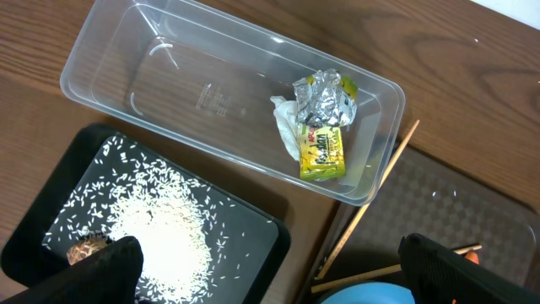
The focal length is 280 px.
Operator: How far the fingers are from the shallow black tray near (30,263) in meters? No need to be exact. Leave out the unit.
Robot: 0.36
